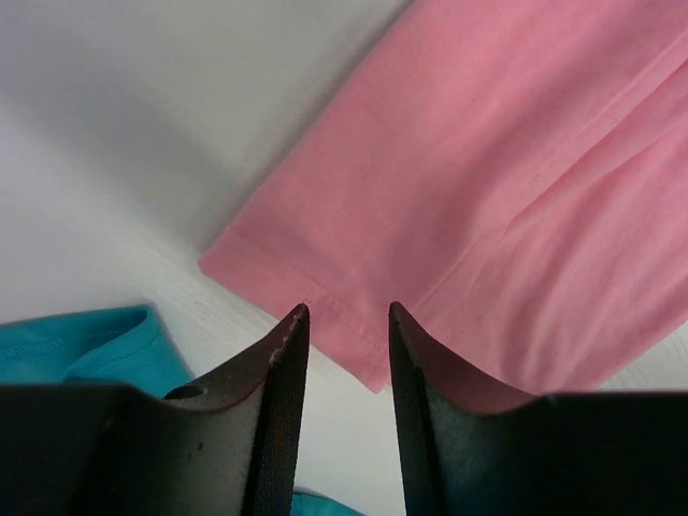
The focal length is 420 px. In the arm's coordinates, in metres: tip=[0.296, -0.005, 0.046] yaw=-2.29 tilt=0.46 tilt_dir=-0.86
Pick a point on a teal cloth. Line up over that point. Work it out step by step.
Teal cloth: pixel (86, 339)
Where the gripper would land: (339, 265)
Offset right in the image ≈ -0.112 m
Offset up in the image ≈ -0.028 m
Image right, in the arm's axes = (cos(yaw), sin(yaw)) = (cos(-2.29), sin(-2.29)) = (-0.659, -0.752)
Image up, in the arm's axes = (-sin(yaw), cos(yaw)) = (0.752, -0.659)
Move = offset right * image right + offset up * image up = -0.112 * (-0.659, -0.752) + (-0.028) * (0.752, -0.659) = (0.053, 0.103) m
Target = tip + move = (0.296, -0.005) + (0.053, 0.103) = (0.349, 0.098) m
Length of the move = sqrt(0.053^2 + 0.103^2) = 0.116 m
Lined up before moving (within 0.02 m)? 0.116 >= 0.02, so no
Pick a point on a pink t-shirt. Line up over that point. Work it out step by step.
Pink t-shirt: pixel (484, 194)
Where the gripper would land: (339, 265)
Offset right in the image ≈ 0.062 m
Offset up in the image ≈ 0.030 m
Image right, in the arm's axes = (cos(yaw), sin(yaw)) = (cos(-2.29), sin(-2.29)) = (-0.659, -0.752)
Image up, in the arm's axes = (-sin(yaw), cos(yaw)) = (0.752, -0.659)
Move = offset right * image right + offset up * image up = 0.062 * (-0.659, -0.752) + 0.030 * (0.752, -0.659) = (-0.018, -0.066) m
Target = tip + move = (0.296, -0.005) + (-0.018, -0.066) = (0.278, -0.071) m
Length of the move = sqrt((-0.018)^2 + (-0.066)^2) = 0.068 m
Lined up before moving (within 0.02 m)? 0.068 >= 0.02, so no
